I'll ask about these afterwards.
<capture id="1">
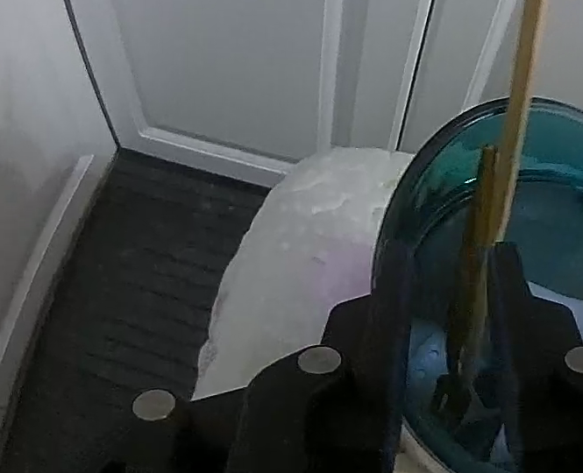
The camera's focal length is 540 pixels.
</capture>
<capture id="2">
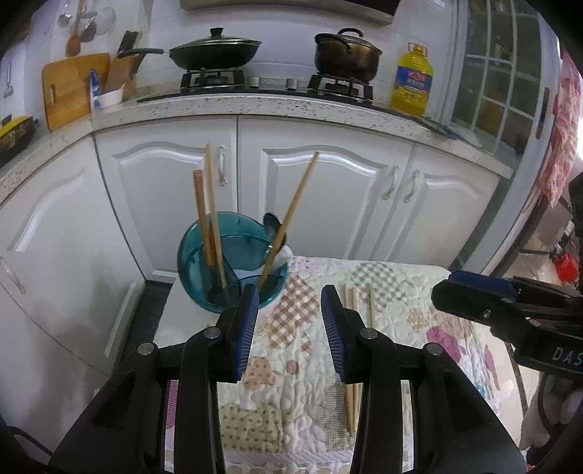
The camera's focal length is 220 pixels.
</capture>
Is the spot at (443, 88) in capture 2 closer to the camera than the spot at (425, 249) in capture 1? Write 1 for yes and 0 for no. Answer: 0
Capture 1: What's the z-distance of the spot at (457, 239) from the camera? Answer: approximately 6.5 in
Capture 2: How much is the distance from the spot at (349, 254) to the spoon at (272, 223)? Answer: approximately 21.6 in
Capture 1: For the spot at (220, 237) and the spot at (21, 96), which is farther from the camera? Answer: the spot at (220, 237)
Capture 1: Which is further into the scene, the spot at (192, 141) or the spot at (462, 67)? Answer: the spot at (192, 141)
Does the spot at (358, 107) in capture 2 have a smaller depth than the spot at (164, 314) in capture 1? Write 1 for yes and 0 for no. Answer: 1
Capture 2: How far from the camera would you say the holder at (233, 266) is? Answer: approximately 11.1 in
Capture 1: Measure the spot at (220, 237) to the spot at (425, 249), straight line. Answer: approximately 27.4 in
